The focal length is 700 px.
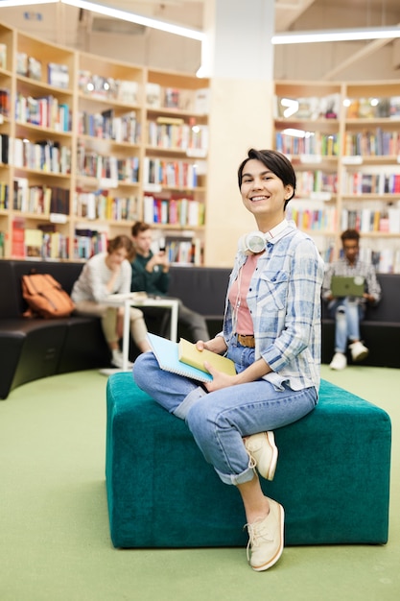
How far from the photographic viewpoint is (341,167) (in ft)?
25.5

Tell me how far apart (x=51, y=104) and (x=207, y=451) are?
5.52 metres

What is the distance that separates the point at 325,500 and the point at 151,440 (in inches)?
22.5

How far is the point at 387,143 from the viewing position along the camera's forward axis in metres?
7.73

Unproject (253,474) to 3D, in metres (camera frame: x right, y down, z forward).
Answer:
(0.15, 0.49, 1.99)

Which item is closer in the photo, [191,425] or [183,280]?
[191,425]

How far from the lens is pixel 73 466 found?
2.97 m

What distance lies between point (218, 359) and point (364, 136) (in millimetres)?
6110

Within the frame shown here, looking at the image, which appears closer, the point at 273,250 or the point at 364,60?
the point at 273,250

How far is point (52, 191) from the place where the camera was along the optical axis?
22.5 ft

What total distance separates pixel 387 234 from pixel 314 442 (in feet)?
19.6

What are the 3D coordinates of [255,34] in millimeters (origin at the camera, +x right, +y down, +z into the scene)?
(602, -2880, 7625)

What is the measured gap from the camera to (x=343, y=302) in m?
6.58

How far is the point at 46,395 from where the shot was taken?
4562mm

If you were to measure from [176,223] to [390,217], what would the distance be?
7.75ft

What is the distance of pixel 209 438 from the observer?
1.94 m

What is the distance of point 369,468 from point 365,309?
4.95m

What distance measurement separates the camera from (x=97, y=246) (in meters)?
7.23

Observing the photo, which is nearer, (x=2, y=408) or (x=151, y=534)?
(x=151, y=534)

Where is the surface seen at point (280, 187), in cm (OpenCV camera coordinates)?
(26, -36, 224)

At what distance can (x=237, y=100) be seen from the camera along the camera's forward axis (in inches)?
295

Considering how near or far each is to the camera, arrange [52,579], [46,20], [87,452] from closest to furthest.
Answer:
[52,579], [87,452], [46,20]

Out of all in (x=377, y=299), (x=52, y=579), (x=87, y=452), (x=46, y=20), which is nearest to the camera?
(x=52, y=579)
